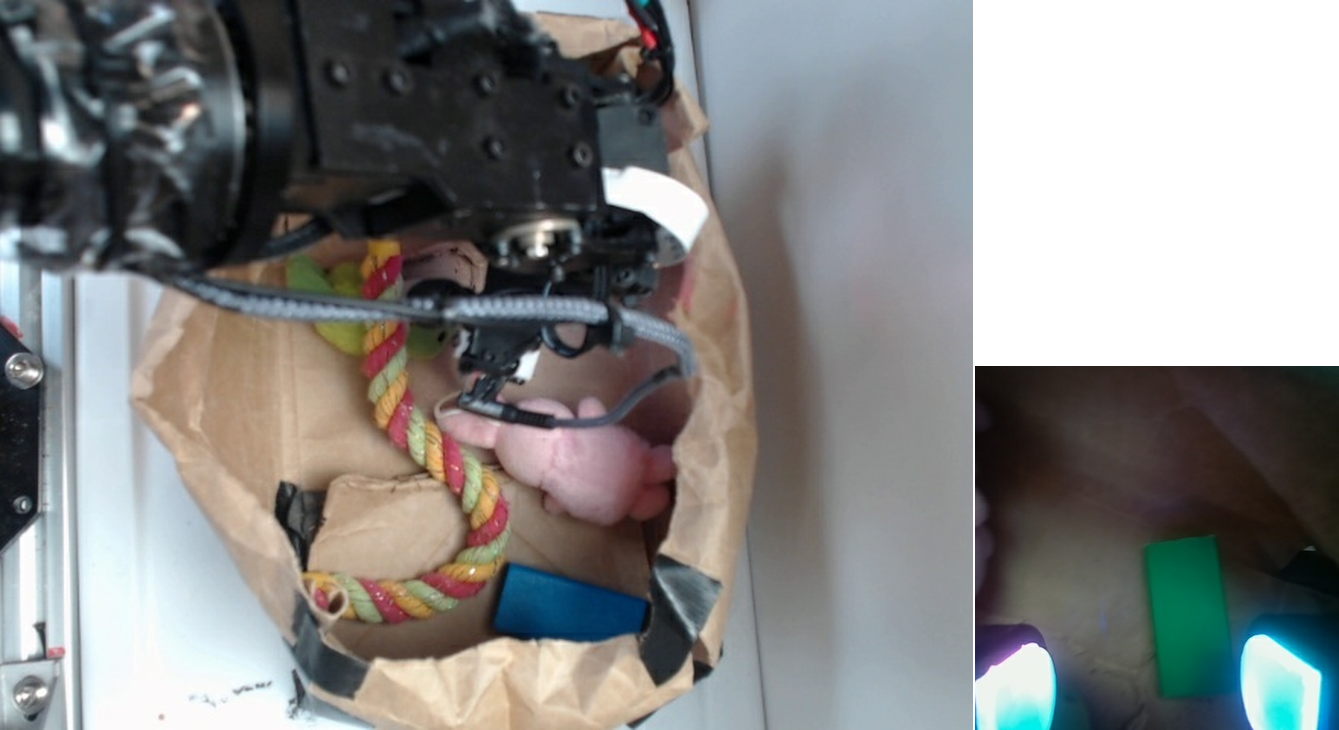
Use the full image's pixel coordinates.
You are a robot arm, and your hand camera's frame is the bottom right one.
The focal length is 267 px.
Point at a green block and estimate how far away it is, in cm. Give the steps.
Location: (1186, 617)
Edges: (1180, 539), (1199, 696)
Apparent size = √((1199 − 1180)² + (696 − 539)²) = 158 px
True size ≈ 6.0 cm
Depth = focal length × true size / apparent size = 267 × 6.0 / 158 = 10.1 cm
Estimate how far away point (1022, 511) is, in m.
0.115
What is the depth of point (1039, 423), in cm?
10.8
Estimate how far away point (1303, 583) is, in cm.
11.7
